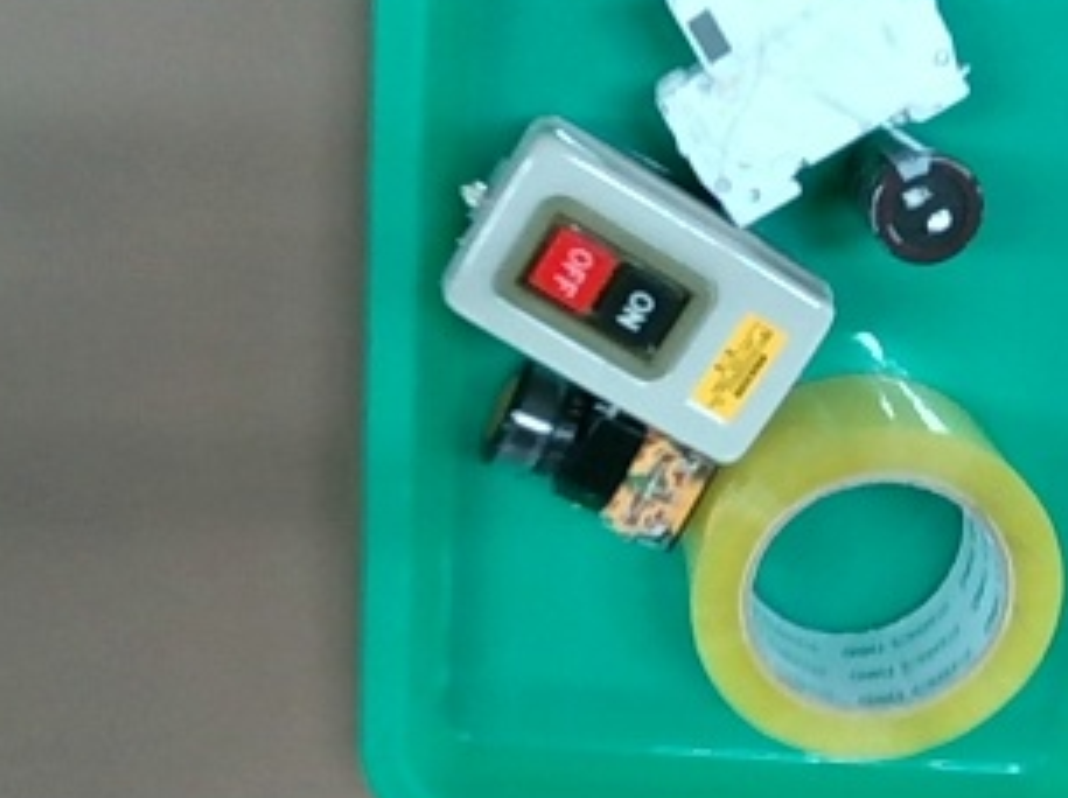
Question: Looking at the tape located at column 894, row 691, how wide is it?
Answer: The width across the tape located at column 894, row 691 works out to 0.109 m.

